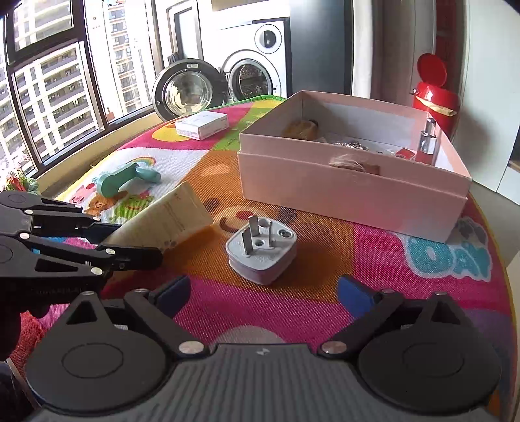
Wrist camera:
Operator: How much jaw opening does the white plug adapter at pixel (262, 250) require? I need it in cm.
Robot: 4.8 centimeters
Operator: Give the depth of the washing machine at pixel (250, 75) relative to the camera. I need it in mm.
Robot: 1397 millimeters
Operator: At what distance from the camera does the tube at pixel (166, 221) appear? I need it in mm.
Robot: 184 millimeters
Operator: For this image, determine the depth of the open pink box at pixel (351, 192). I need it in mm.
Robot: 183 millimeters
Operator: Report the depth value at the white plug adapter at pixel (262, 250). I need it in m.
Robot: 0.159 meters
